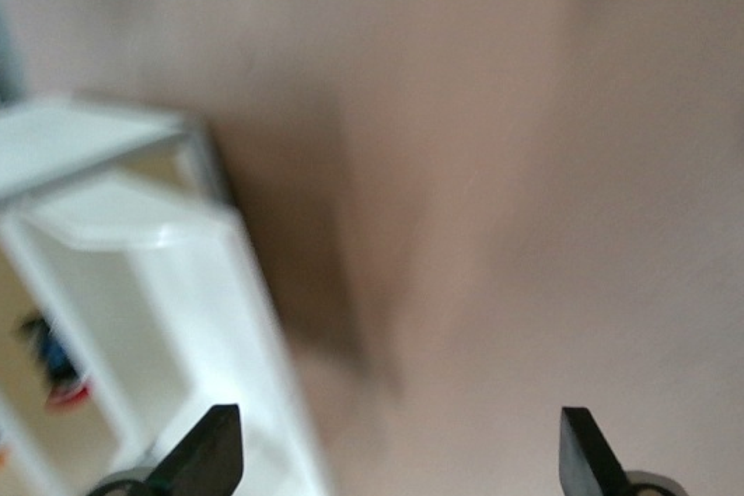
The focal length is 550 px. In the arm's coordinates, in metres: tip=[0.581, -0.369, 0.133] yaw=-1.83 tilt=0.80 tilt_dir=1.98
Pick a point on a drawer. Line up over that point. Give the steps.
Drawer: pixel (152, 283)
Going straight down, the gripper lands at: (596, 241)
Offset right in the picture ≈ -0.353 m
Offset up in the picture ≈ -0.139 m
Picture right, in the arm's axes = (cos(yaw), sin(yaw)) = (cos(-1.83), sin(-1.83)) = (-0.256, -0.967)
Picture up, in the arm's axes = (-sin(yaw), cos(yaw)) = (0.967, -0.256)
Move = offset right * picture right + offset up * picture up = -0.353 * (-0.256, -0.967) + (-0.139) * (0.967, -0.256) = (-0.044, 0.377) m
Goal = tip + move = (0.581, -0.369) + (-0.044, 0.377) = (0.537, 0.008) m
Distance to move = sqrt((-0.044)^2 + 0.377^2) = 0.380 m
Lined up before moving (within 0.02 m)? 0.380 >= 0.02, so no
